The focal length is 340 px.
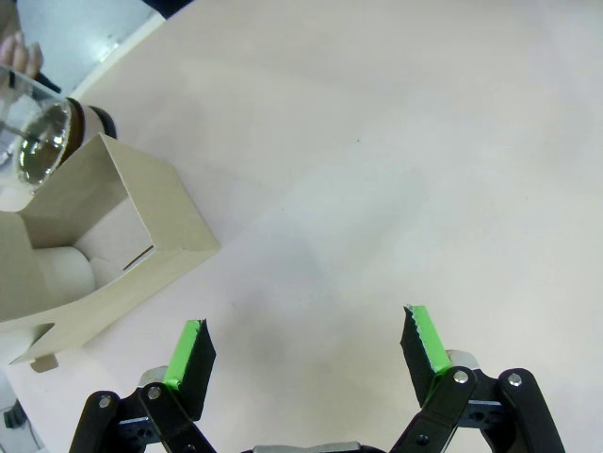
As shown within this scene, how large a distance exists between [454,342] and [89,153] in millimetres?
281

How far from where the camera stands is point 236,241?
0.833ft

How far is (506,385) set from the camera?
0.091 metres

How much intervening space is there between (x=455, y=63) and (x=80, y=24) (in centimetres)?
220.8

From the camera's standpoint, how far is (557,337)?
0.211 m

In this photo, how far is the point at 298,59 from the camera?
258 millimetres

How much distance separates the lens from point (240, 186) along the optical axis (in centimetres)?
25.7

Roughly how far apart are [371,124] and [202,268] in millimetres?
170

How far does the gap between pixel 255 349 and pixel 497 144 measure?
24.4 centimetres

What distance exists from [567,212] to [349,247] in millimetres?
185

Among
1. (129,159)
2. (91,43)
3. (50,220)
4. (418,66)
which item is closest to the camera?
(129,159)

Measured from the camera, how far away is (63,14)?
1483 millimetres

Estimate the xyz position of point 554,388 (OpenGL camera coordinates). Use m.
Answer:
(0.211, -0.130, -0.207)

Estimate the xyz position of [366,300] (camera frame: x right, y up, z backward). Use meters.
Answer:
(0.047, -0.049, -0.237)

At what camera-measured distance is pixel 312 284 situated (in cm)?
24.3

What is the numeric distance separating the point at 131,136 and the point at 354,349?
0.261 meters

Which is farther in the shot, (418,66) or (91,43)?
(91,43)

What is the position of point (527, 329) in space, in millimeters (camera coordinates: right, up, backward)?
(174, -76, -216)

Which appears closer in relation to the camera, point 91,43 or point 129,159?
point 129,159

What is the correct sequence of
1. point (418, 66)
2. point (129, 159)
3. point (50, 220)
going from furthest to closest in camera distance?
point (418, 66), point (50, 220), point (129, 159)

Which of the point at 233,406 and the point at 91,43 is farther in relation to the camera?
the point at 91,43

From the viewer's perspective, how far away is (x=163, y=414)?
0.279 ft

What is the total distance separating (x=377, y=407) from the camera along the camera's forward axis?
0.229 m
